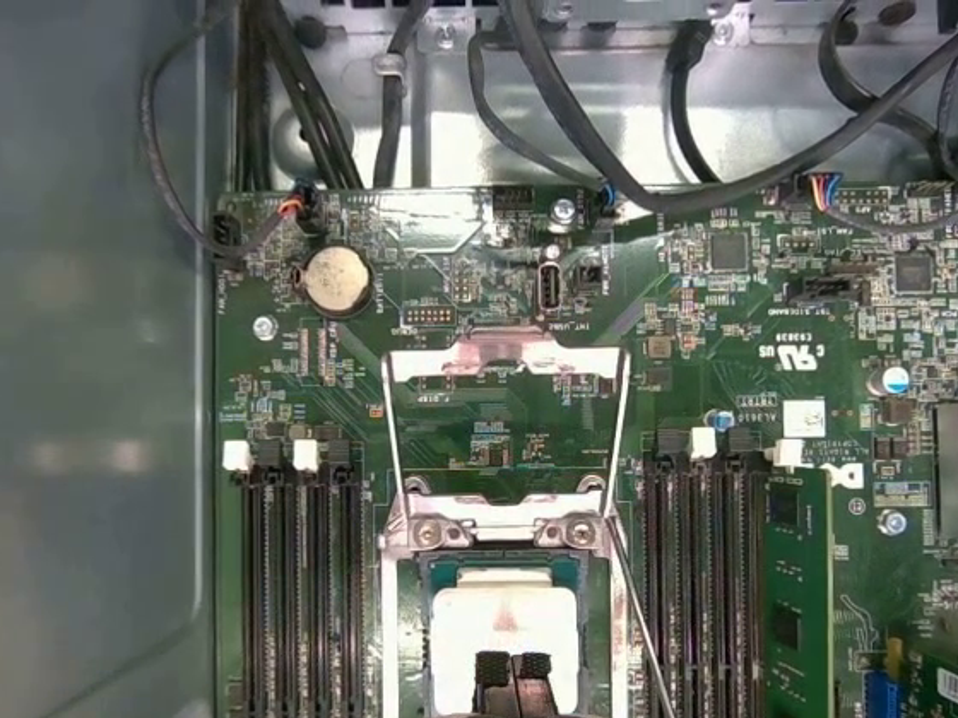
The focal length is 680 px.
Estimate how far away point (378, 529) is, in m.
0.210
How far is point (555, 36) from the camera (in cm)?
23.0
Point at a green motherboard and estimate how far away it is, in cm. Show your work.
Pixel: (709, 392)
Endpoints: (216, 494), (940, 494)
Span in pixels = 940 − 216 = 724 px
Real span ≈ 22.5 cm
Distance = focal length × real span ÷ span in pixels = 680 × 22.5 ÷ 724 = 21.1 cm
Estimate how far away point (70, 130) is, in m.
0.143
